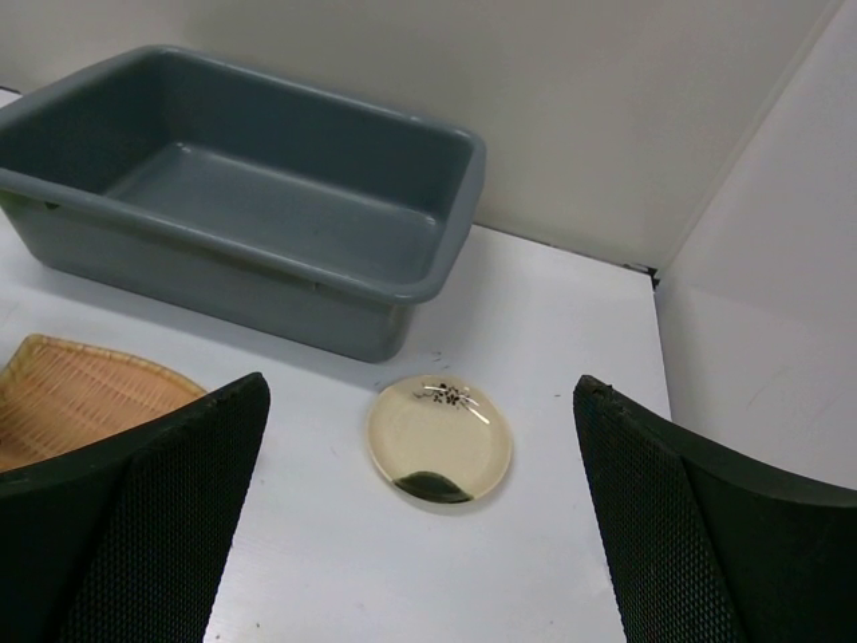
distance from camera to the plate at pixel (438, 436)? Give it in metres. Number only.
0.546
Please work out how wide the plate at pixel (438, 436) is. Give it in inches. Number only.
5.8
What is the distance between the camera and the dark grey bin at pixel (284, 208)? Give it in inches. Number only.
30.0
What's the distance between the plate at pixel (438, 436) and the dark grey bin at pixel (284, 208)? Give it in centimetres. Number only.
42.0
